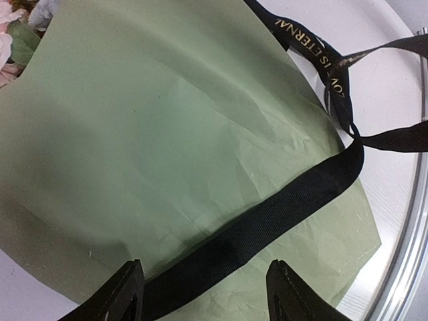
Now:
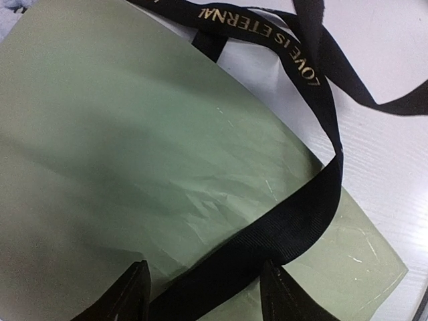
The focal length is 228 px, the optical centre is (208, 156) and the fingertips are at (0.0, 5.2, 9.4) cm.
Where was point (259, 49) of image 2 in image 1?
[306, 62]
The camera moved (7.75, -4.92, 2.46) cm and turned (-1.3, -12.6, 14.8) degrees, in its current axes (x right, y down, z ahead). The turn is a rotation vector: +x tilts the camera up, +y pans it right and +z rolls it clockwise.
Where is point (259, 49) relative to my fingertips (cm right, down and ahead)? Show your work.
Same point in image 1: (306, 62)
Lens distortion: too large to triangulate
Depth ≈ 15.7 cm
Right of the camera ≈ 3.9 cm
Down from the camera ≈ -8.1 cm
Offset = (right, down, depth) - fingertips = (3.9, -8.1, 15.7) - (0.0, 5.2, 9.4) = (3.9, -13.3, 6.3) cm
Would the fingertips close on that exact spot? no
